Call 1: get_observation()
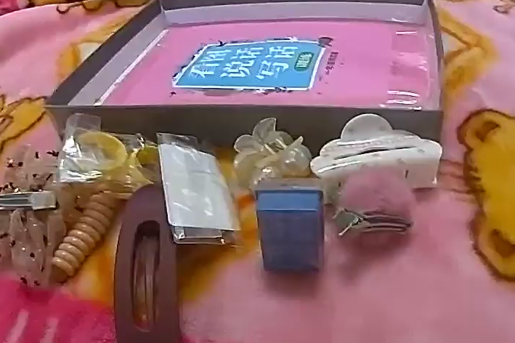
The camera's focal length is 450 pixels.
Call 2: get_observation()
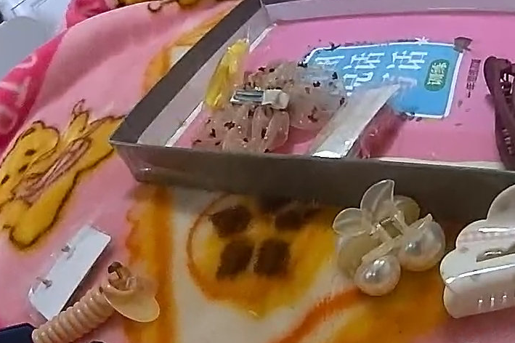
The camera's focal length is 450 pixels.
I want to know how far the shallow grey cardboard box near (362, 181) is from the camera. Approximately 20cm
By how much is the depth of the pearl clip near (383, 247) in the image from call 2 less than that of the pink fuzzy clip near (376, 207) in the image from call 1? 4cm
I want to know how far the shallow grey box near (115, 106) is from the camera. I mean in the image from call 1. Approximately 30cm
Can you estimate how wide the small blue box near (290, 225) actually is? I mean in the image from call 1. Approximately 3cm
